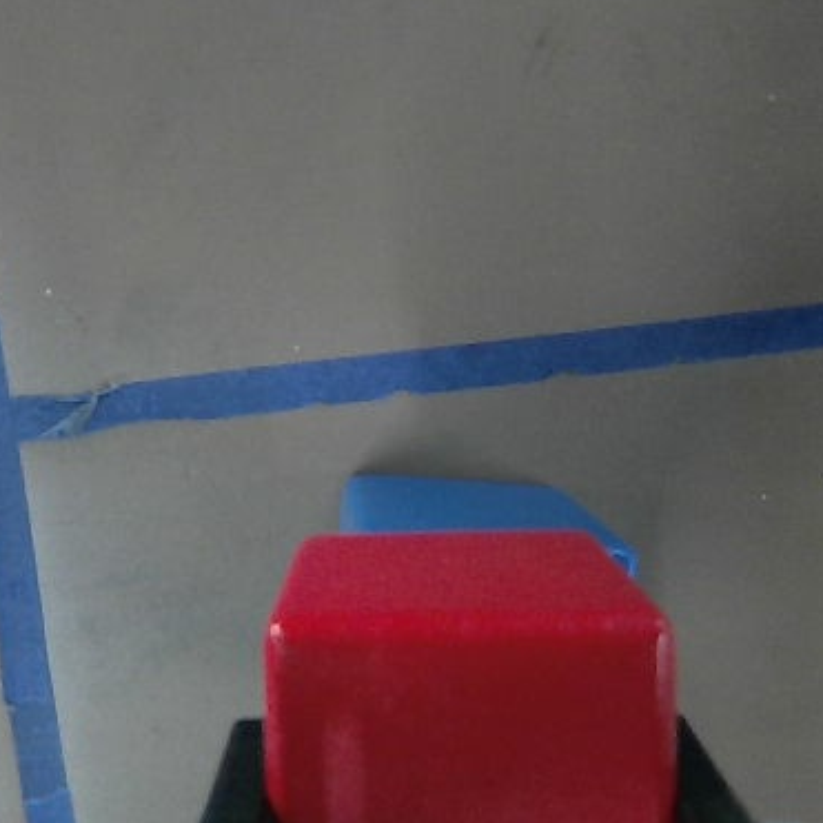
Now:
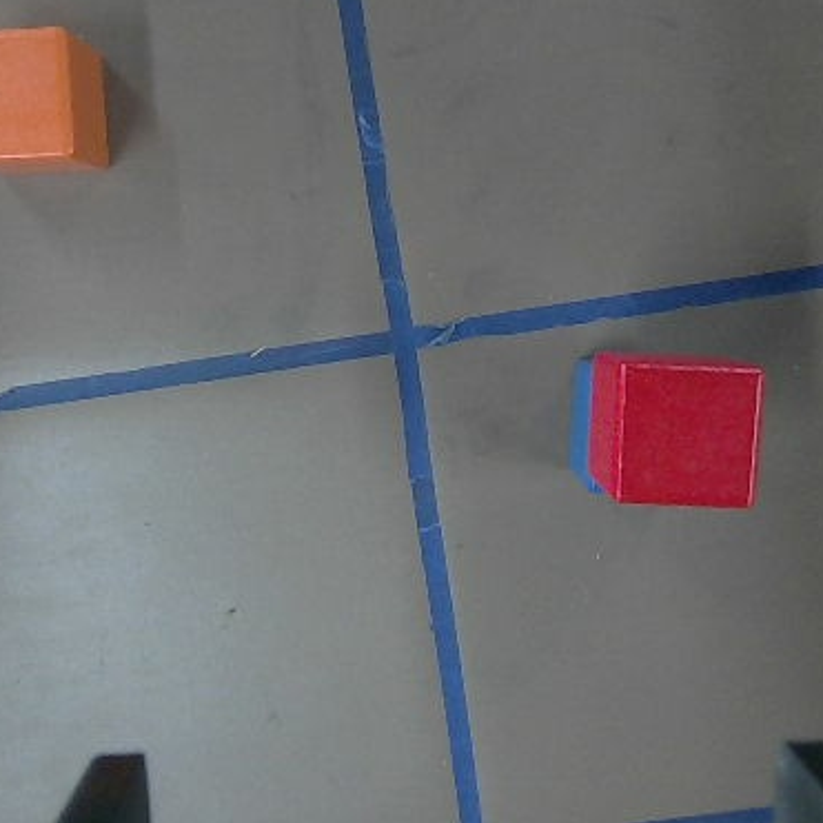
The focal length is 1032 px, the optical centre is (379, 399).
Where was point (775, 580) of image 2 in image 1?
out of view
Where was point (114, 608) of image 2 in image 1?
out of view
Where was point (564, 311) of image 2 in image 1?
[323, 376]
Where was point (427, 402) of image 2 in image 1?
[40, 551]
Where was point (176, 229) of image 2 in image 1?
out of view
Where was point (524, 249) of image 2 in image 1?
[244, 247]
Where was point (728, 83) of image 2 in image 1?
out of view
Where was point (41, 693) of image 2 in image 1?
out of view
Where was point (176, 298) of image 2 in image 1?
out of view
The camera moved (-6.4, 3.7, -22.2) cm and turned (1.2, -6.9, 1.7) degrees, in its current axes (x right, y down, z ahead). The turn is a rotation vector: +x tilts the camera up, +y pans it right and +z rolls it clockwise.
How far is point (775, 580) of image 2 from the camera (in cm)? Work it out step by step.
Same point in image 1: out of view, so can't triangulate
Estimated depth ≈ 45.1 cm
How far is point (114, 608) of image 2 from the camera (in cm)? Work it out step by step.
Same point in image 1: out of view, so can't triangulate
Estimated depth ≈ 46.1 cm
